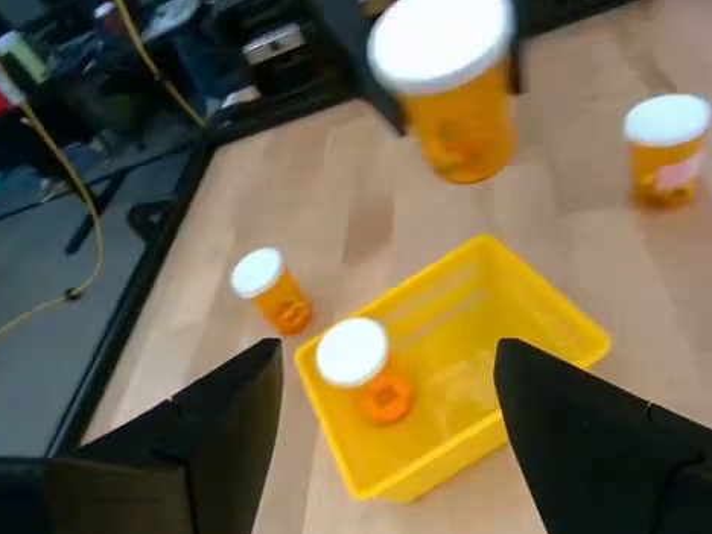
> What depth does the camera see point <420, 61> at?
15.5 cm.
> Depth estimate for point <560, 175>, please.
41.8 cm.
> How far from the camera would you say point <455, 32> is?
15.3 cm.
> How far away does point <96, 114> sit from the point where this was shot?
330.7 cm.
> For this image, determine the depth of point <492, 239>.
31.8 cm.
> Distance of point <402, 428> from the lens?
31.4 cm.
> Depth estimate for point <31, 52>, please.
217.1 cm.
